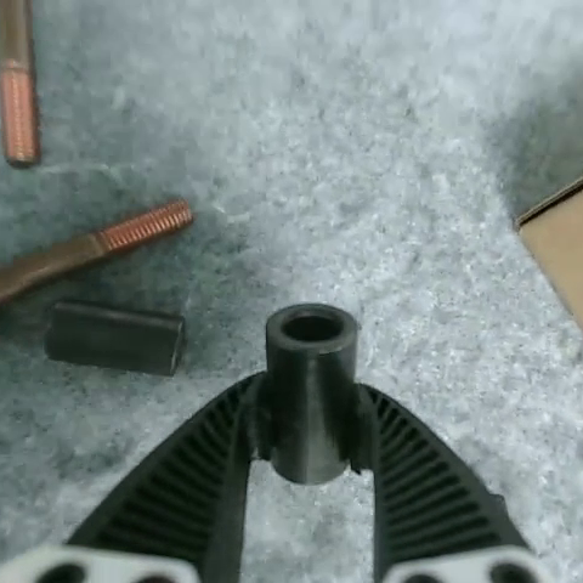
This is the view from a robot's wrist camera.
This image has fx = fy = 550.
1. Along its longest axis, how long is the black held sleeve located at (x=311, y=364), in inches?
1.5
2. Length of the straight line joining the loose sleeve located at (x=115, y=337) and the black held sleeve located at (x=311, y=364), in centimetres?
7.0
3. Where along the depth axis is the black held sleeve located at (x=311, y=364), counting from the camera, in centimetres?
10.7
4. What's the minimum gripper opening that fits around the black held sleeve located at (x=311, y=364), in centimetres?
2.1
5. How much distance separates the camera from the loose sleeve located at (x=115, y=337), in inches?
5.9
